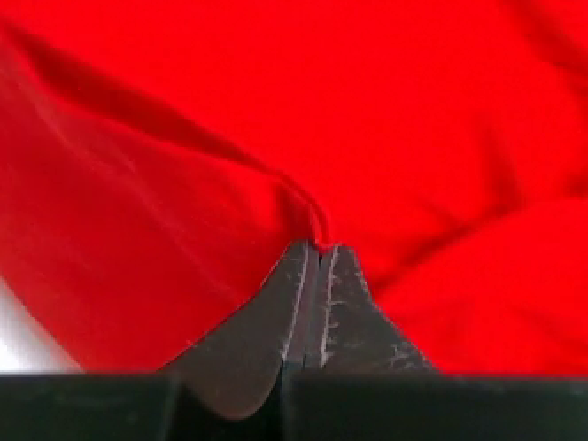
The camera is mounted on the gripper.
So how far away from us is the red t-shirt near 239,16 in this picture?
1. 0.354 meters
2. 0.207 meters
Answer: 1.
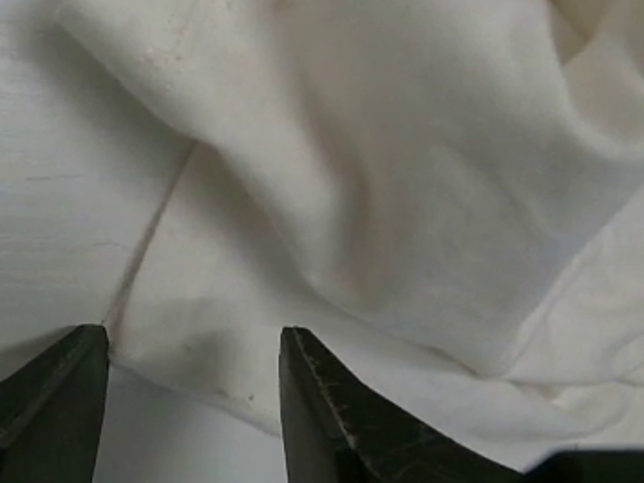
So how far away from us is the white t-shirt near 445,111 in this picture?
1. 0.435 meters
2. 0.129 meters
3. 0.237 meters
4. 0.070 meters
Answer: 2.
